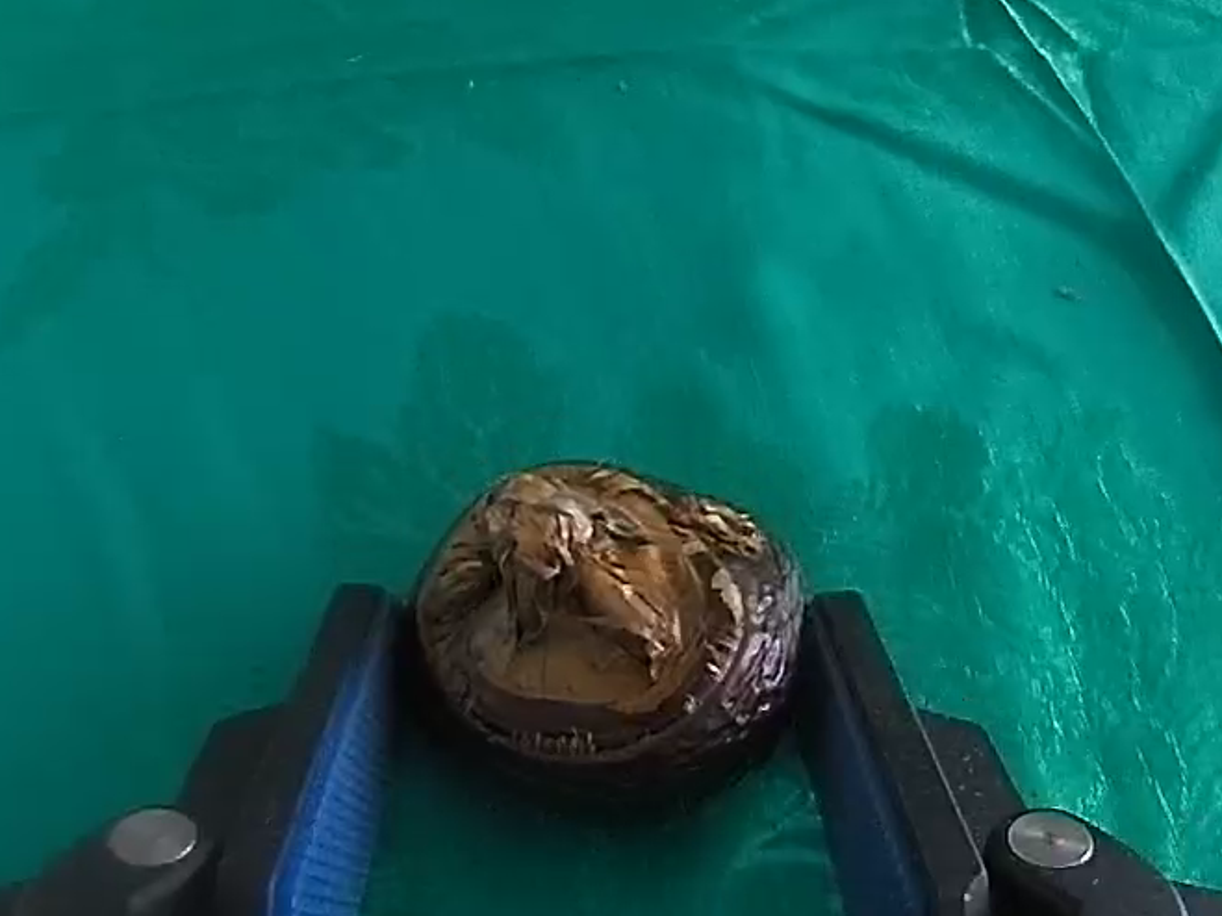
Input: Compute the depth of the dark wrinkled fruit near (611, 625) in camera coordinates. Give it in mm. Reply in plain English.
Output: The dark wrinkled fruit near (611, 625) is at a depth of 102 mm.
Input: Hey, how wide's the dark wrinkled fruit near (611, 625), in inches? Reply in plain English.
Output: The dark wrinkled fruit near (611, 625) is roughly 1.5 in across.
